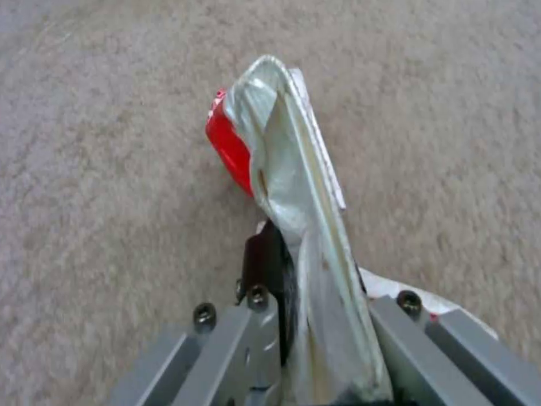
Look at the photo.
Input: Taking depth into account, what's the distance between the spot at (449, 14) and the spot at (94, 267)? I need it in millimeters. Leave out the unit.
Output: 228
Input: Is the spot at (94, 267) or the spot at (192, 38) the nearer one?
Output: spot at (94, 267)
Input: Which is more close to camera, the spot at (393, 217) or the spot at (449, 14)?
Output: spot at (393, 217)
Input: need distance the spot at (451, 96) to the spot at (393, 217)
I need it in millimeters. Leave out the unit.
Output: 69
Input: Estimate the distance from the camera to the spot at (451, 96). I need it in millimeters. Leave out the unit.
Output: 155
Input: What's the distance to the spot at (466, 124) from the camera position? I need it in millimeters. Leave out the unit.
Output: 149
